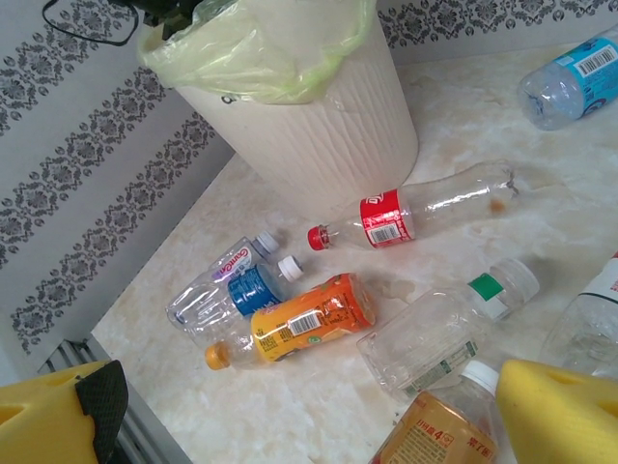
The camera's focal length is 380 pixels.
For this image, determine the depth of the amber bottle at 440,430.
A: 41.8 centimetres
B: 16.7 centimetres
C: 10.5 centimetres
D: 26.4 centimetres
D: 26.4 centimetres
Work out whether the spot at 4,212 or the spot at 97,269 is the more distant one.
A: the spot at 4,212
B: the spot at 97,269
B: the spot at 97,269
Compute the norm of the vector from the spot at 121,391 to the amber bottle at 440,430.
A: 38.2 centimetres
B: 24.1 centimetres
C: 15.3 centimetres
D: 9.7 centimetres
B: 24.1 centimetres
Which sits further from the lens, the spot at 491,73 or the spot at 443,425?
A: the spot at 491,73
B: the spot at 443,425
A: the spot at 491,73
